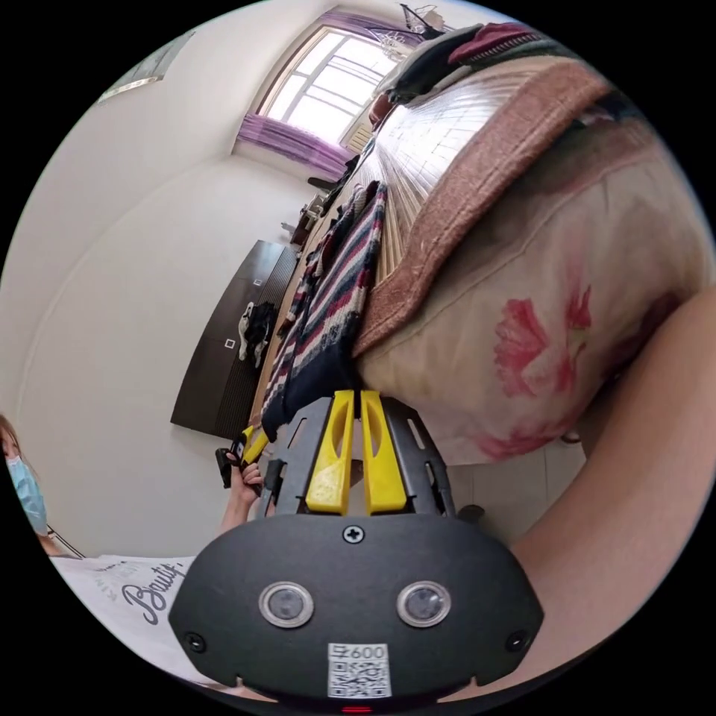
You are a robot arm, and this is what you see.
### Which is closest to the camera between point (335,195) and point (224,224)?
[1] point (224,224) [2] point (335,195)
[2]

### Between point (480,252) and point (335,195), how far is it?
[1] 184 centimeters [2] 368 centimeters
[1]

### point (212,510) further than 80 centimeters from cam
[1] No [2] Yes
[2]

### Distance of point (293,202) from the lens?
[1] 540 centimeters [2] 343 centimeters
[2]

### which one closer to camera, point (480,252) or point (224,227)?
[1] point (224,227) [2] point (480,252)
[2]

